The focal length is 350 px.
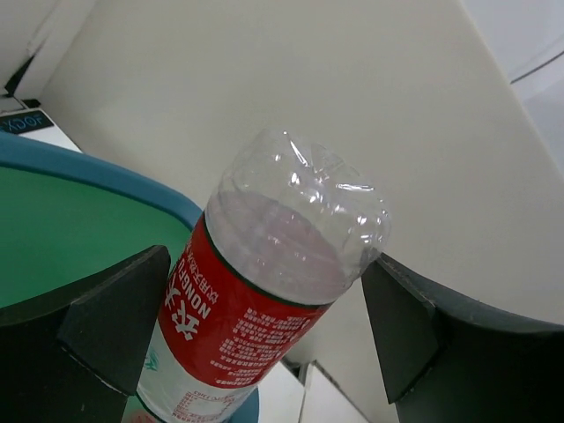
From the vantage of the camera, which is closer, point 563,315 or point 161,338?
point 161,338

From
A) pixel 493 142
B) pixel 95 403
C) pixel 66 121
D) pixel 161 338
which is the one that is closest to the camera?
pixel 95 403

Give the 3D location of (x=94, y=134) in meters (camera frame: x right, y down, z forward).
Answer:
(-0.321, -0.143, 0.611)

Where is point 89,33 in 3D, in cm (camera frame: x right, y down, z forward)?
(-28.7, -28.1, 52.9)

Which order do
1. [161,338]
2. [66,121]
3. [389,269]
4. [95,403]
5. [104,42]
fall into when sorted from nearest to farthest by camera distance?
[95,403] < [389,269] < [161,338] < [104,42] < [66,121]

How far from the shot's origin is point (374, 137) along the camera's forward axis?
0.511m

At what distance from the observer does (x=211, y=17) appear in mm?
484

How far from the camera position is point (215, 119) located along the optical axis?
0.553 m

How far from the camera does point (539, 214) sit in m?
0.507

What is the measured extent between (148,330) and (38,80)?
23.94 inches

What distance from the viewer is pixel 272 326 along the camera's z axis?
4.57 inches

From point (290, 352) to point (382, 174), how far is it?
1.451 ft

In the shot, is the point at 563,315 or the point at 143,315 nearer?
the point at 143,315

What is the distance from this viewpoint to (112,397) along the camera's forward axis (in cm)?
10.1

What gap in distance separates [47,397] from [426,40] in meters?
0.514

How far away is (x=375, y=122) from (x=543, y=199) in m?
0.268

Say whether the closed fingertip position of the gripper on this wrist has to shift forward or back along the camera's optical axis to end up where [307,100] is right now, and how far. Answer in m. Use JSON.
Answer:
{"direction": "forward", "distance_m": 0.360}

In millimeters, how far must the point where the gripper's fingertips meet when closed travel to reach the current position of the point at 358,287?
532

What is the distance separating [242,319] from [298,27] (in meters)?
0.458

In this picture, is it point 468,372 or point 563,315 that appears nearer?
point 468,372

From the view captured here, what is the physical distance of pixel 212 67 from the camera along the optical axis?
51.6cm

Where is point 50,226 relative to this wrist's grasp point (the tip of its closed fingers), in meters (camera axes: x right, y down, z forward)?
(-0.161, -0.008, 0.105)

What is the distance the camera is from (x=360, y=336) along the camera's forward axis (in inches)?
27.37

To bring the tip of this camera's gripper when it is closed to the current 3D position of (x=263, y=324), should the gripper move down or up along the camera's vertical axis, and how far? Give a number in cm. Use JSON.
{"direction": "down", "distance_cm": 2.0}

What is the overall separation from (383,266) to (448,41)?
0.438m

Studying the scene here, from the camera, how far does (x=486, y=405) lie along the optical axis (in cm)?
6.4

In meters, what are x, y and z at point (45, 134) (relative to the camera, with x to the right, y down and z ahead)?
(-0.363, -0.127, 0.540)
